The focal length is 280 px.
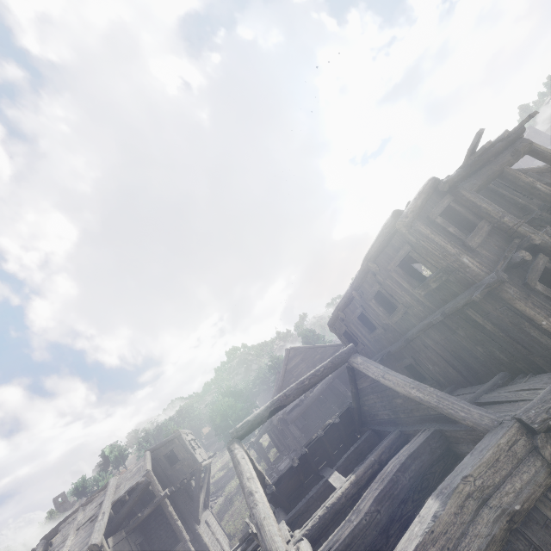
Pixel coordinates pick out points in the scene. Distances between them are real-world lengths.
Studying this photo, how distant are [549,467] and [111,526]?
21.3 meters

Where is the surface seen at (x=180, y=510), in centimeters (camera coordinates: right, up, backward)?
(-629, -1550, -1820)

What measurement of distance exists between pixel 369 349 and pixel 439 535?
9481mm

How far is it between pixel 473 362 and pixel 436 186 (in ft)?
18.3

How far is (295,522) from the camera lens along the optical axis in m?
9.11

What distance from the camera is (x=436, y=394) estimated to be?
6363mm

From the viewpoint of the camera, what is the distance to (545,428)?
468cm

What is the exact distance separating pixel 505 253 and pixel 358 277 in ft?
15.2

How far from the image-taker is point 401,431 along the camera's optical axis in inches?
333

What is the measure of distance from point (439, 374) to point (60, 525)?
24.3 metres

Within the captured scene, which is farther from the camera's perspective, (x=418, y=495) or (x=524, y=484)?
(x=418, y=495)

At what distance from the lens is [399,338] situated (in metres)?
10.9

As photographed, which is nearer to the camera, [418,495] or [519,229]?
[418,495]

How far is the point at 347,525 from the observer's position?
6.01 metres

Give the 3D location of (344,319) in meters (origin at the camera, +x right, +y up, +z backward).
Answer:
(3.48, -2.22, -13.82)

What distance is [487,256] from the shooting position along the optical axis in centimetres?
733

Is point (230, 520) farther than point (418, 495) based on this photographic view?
Yes

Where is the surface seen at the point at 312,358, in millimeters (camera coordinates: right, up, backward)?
(3260, -7233, -23984)

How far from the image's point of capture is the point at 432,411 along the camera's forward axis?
6.77 meters

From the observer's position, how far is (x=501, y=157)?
30.5 ft

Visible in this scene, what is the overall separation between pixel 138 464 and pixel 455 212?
23.6 metres

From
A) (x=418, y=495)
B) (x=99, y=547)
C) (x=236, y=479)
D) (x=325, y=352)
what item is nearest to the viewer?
(x=418, y=495)

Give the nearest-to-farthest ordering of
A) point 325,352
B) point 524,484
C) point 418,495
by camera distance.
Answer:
point 524,484, point 418,495, point 325,352
